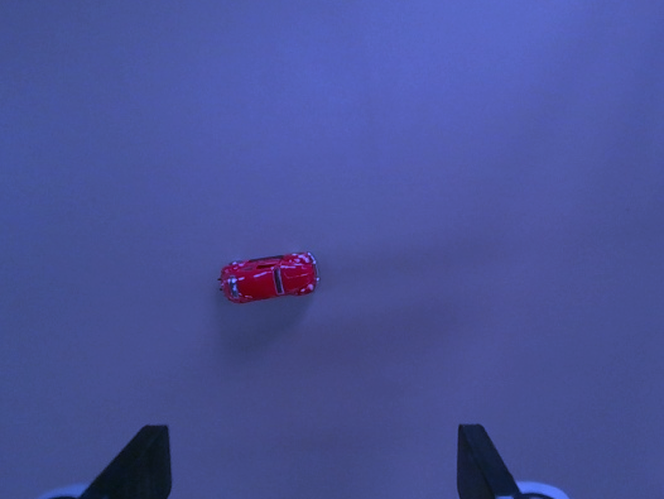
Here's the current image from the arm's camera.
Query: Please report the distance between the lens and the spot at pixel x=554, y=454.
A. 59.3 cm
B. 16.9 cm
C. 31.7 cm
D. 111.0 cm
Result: A. 59.3 cm
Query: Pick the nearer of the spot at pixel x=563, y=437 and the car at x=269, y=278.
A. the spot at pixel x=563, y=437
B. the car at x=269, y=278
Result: B. the car at x=269, y=278
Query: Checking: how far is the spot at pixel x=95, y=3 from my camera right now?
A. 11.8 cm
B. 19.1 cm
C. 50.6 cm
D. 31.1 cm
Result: C. 50.6 cm
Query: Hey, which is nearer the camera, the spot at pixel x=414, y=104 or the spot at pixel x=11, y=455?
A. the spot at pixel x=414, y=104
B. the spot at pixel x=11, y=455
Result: A. the spot at pixel x=414, y=104
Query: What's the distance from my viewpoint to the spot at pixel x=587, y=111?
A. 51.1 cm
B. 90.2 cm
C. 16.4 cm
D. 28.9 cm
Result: A. 51.1 cm
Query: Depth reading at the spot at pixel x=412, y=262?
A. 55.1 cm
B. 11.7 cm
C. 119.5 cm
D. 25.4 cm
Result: A. 55.1 cm
